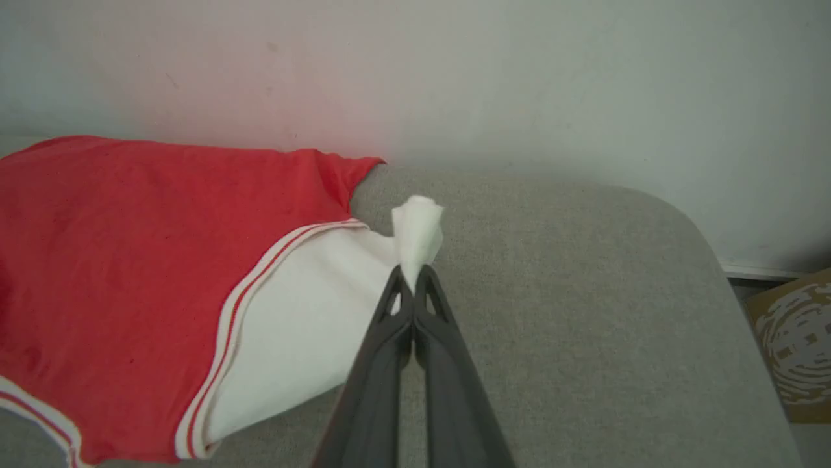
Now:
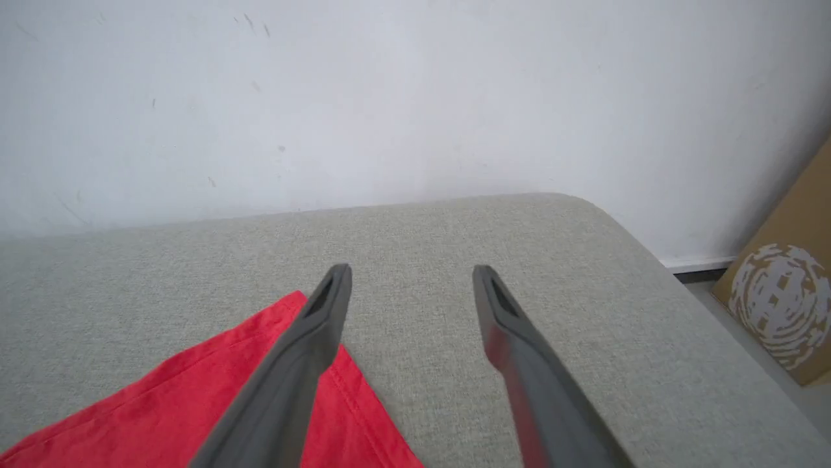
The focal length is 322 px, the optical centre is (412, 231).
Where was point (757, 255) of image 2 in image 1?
[821, 288]
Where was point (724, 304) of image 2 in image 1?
[752, 318]
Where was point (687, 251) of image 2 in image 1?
[745, 257]
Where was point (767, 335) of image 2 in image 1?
[783, 365]
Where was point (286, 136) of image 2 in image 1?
[281, 37]
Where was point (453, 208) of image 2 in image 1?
[515, 215]
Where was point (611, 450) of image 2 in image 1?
on the gripper
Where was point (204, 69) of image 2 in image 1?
out of view
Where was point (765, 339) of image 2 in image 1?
[777, 368]
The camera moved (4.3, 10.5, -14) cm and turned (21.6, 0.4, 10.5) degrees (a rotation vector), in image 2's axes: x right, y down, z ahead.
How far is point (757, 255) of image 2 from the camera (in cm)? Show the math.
Match in image 1: (821, 288)
Lens distortion: too large to triangulate
Depth by eye ≈ 60.3 cm
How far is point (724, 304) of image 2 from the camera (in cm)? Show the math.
Match in image 1: (752, 318)
Lens distortion: too large to triangulate
Depth by eye ≈ 67.0 cm
